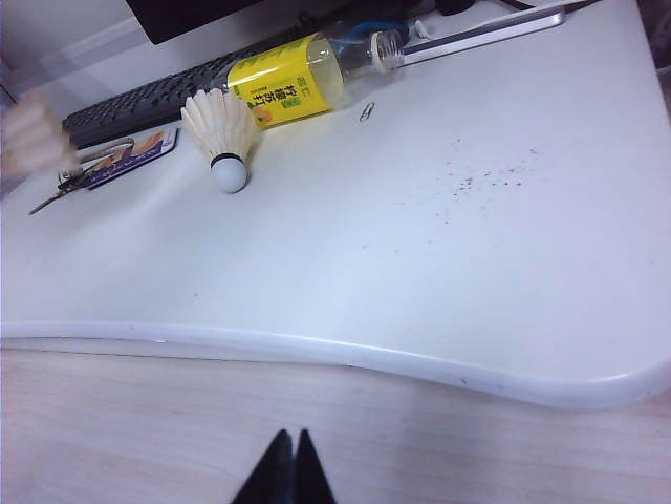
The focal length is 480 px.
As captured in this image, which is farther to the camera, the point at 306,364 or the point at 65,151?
the point at 65,151

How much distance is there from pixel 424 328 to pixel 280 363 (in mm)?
129

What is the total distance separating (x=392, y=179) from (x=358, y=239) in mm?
56

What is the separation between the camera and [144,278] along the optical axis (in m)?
0.334

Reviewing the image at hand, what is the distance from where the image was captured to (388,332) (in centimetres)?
21.1

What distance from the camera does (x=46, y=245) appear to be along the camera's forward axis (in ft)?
1.497

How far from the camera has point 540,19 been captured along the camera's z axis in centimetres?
36.9

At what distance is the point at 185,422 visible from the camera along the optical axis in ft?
0.985

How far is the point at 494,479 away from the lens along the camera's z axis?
20.3 cm

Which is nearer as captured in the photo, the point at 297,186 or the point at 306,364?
the point at 306,364

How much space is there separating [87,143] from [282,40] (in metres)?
0.312

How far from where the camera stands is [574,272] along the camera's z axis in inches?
7.65

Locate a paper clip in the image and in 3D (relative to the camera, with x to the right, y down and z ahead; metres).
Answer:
[366, 111], at (0.020, -0.114, 0.392)

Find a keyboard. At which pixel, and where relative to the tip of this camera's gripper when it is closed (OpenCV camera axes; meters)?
(137, 103), offset (-0.257, -0.229, 0.530)

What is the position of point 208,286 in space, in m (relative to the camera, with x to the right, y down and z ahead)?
(-0.083, 0.022, 0.296)

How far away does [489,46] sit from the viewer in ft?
1.281

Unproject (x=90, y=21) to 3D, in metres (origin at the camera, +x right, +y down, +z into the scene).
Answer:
(-0.366, -0.334, 0.698)

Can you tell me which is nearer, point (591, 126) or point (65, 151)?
point (591, 126)

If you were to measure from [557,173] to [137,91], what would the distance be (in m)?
0.632
